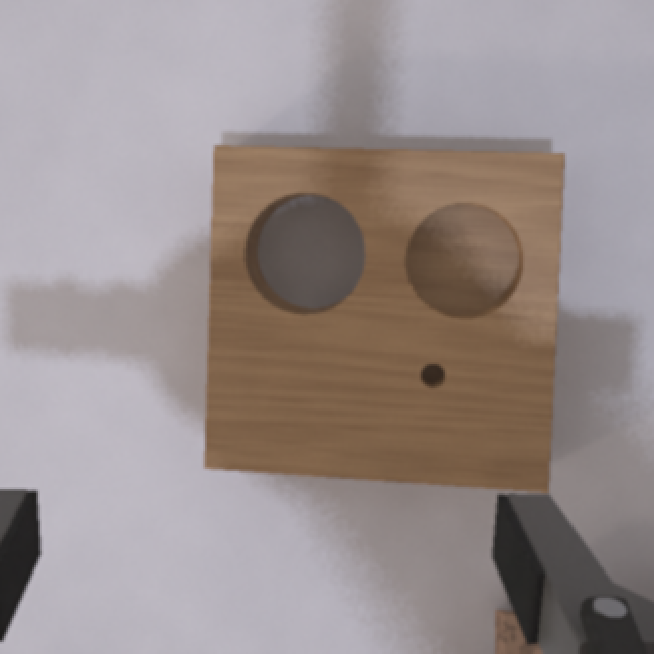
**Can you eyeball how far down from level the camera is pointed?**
82 deg.

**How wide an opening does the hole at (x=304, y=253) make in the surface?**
0.035 m.

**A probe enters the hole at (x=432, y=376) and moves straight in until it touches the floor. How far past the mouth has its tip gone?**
0.007 m.

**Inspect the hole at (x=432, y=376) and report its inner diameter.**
0.007 m.

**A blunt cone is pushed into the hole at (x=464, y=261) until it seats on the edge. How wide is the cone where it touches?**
0.033 m.

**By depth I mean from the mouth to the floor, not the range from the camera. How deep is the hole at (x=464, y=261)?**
0.009 m.

